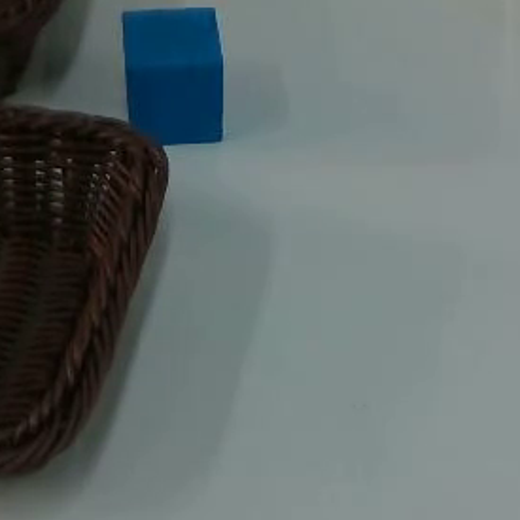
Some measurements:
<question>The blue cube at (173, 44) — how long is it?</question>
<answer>0.066 m.</answer>
